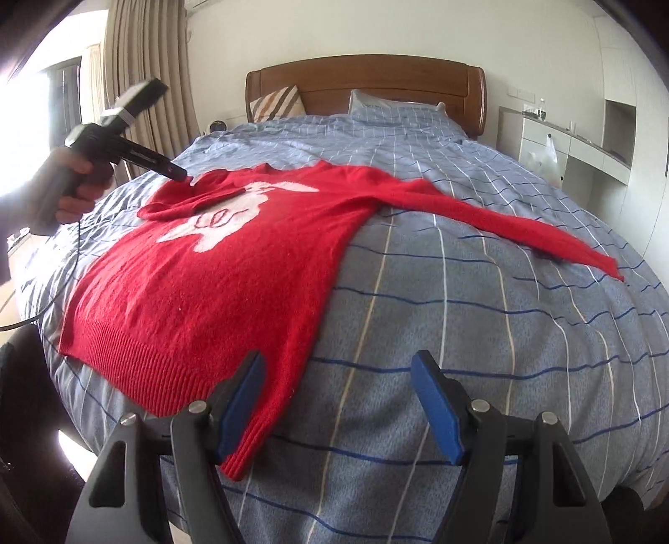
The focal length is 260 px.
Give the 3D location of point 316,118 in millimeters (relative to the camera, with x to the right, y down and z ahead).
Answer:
(-117, -975, 1250)

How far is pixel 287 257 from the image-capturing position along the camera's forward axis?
7.87 inches

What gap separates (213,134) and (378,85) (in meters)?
1.13

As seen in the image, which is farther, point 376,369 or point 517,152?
point 517,152

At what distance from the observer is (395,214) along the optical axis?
27.3 centimetres

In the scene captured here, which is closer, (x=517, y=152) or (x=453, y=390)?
(x=453, y=390)

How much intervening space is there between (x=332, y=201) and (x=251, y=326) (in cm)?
18.4

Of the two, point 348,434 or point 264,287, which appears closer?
point 348,434

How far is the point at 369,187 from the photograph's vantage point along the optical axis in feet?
1.10

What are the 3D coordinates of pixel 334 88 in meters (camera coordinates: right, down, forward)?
(-0.017, -1.412, 1.419)

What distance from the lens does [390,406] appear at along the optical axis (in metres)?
0.12

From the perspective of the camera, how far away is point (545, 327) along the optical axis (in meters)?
0.14

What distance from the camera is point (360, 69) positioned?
130.0cm

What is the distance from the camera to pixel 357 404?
12.8 cm

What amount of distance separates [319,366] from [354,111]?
1610 mm

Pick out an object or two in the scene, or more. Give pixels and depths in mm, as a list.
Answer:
- blue checked bedspread (481, 335): 139 mm
- wooden headboard (368, 80): 1337 mm

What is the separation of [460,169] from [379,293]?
438 mm

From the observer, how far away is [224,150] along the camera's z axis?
2.934 ft
